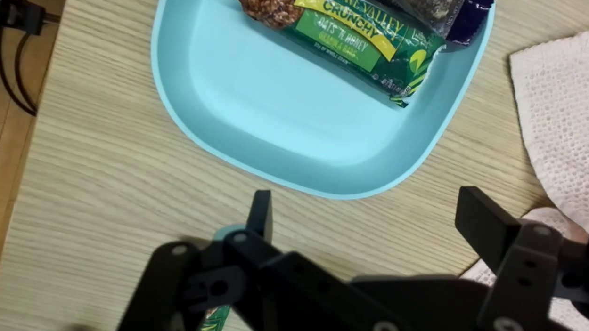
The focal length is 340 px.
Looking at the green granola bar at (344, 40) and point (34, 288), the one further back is point (34, 288).
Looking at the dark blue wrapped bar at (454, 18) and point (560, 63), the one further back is point (560, 63).
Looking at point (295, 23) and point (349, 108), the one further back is point (349, 108).
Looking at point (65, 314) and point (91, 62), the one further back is point (65, 314).
